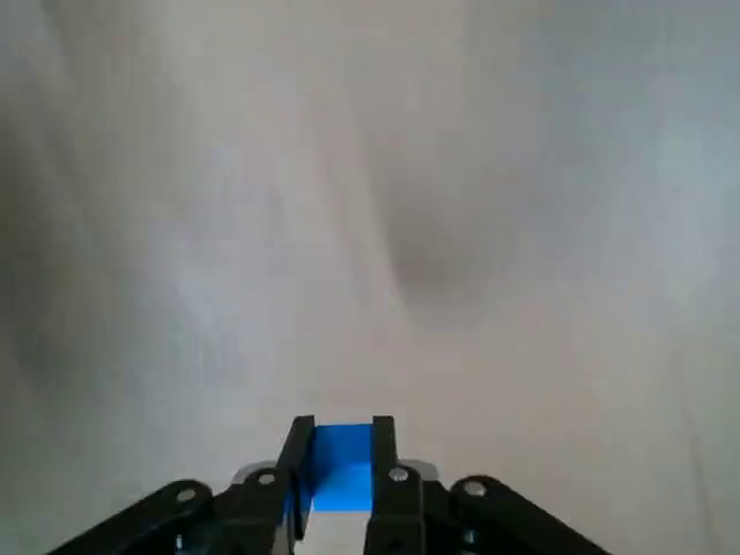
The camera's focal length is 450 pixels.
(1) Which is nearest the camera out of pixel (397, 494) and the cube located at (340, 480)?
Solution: Pixel (397, 494).
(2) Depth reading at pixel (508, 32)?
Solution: About 21 centimeters.
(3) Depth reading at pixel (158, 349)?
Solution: About 24 centimeters.
